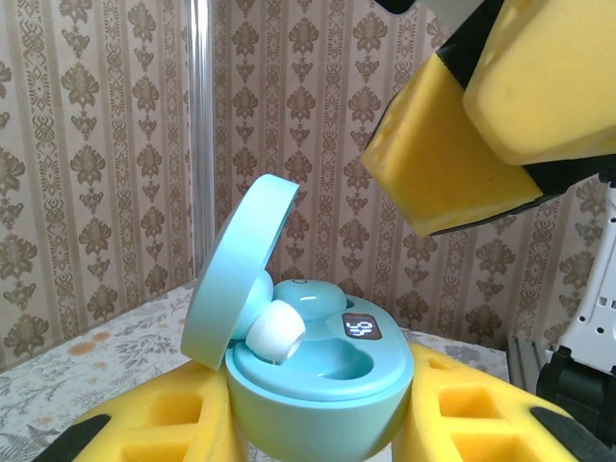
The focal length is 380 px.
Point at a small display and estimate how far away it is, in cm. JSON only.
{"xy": [360, 326], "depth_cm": 10.0}
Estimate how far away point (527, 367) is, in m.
0.63
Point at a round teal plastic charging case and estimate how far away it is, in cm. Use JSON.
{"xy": [330, 404], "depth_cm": 7.3}
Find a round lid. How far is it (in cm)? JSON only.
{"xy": [234, 267], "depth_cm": 7.7}
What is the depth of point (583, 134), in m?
0.06
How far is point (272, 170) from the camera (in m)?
0.87
